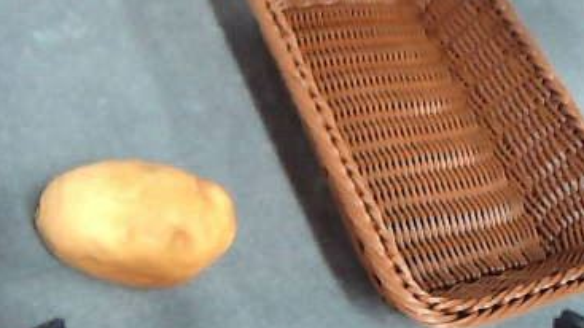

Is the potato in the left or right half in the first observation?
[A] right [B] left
B
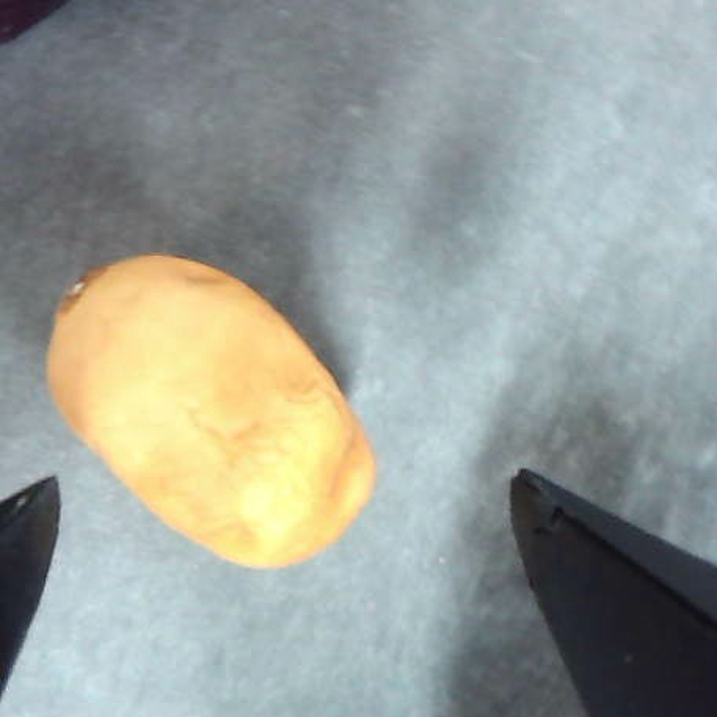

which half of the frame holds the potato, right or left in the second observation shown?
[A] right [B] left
B
